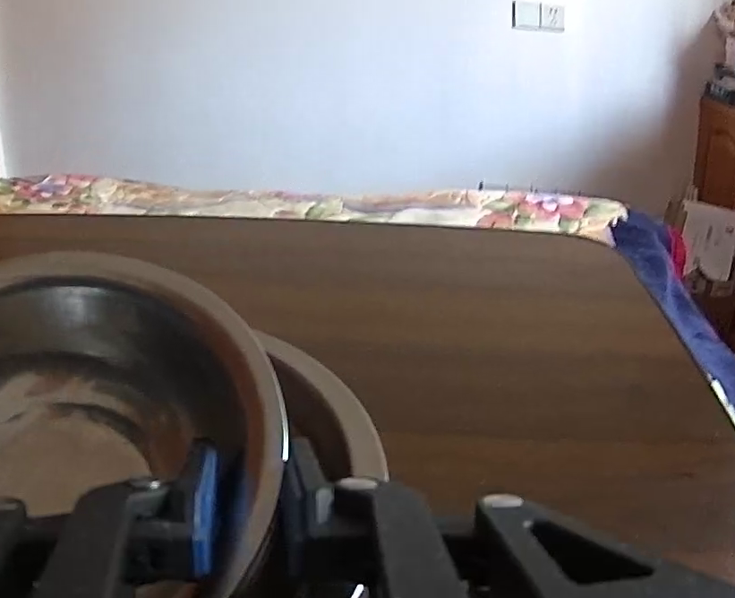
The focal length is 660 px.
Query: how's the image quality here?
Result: it's a bit soft and blurry, with a bright wall at the back and a darker foreground.
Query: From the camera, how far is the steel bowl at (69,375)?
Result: The distance between the lens and the steel bowl at (69,375) is 170mm.
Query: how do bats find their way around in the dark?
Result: many bats use echolocation, making high-pitched sounds and listening for the echoes.
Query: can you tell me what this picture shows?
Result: a black gripper is at the rim of a shiny metal bowl, with another bowl partly hidden behind it, on a brown wood-look table in a room with a pale wall.
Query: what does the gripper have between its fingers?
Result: the rim of a metal bowl
